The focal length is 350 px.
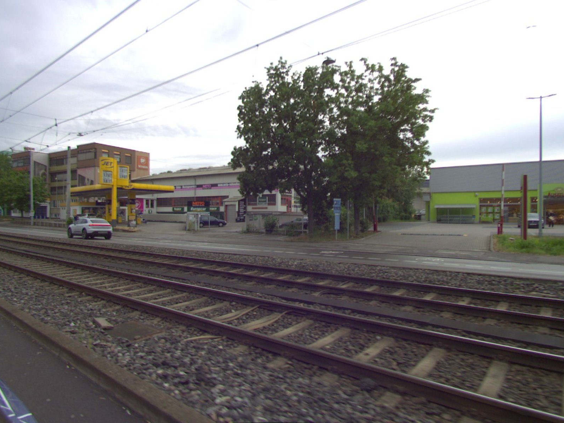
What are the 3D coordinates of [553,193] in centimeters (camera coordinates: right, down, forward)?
(3134, -204, 4121)

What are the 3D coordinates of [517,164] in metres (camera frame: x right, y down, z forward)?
(29.84, -5.75, 45.13)

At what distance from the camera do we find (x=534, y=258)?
46.7 feet

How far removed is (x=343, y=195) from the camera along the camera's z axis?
2602cm

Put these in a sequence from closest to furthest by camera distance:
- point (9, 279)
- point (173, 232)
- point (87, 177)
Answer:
1. point (9, 279)
2. point (173, 232)
3. point (87, 177)

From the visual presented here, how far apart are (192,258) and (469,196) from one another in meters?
44.8

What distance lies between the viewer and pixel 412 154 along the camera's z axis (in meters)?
22.0

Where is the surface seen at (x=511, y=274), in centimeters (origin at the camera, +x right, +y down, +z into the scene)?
(603, 162, 938)

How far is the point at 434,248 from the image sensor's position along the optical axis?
18658 mm

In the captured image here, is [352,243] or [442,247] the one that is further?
[352,243]

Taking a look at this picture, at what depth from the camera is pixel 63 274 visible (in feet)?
35.8

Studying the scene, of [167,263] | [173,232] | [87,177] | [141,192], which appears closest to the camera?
[167,263]

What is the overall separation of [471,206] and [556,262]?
3584 centimetres

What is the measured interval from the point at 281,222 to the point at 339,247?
12833 mm

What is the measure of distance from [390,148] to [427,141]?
3.42m

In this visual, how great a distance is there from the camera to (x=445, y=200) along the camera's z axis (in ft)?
162

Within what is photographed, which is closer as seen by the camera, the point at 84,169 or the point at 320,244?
the point at 320,244

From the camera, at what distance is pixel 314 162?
21.4 metres

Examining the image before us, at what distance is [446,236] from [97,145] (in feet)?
243

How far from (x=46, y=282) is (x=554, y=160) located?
52.5 m

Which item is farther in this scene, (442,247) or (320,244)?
(320,244)

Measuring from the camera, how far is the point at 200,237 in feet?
99.7

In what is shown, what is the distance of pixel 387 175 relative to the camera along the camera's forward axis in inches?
858
